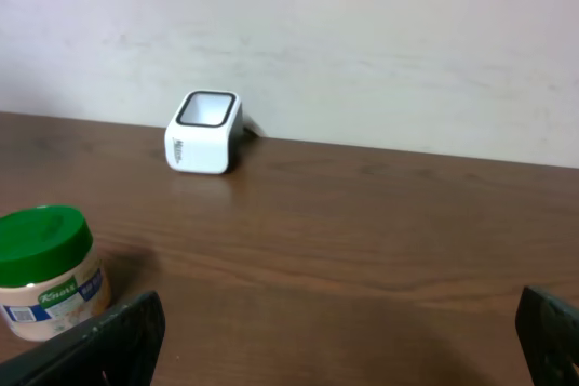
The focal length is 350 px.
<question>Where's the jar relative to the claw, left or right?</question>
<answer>Left.</answer>
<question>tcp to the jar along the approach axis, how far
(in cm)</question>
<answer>11.2 centimetres.</answer>
